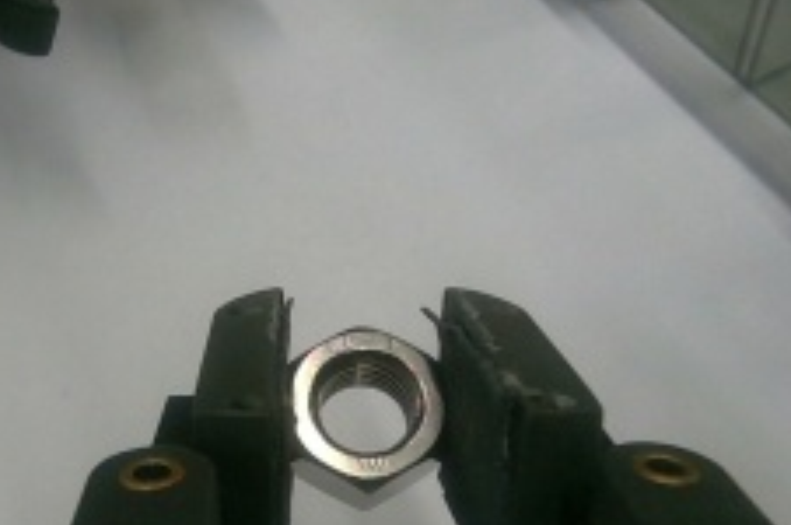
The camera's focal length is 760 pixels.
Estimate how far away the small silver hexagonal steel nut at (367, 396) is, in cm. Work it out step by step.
Actual span ≈ 2.1 cm
Edge pixels: (367, 330), (367, 505)
Span in the image = 505 − 330 = 175 px
Depth = focal length × actual span ÷ span in the image = 760 × 2.1 ÷ 175 = 9.1 cm
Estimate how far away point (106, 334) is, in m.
0.194
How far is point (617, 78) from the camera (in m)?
0.191
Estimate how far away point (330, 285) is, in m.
0.183
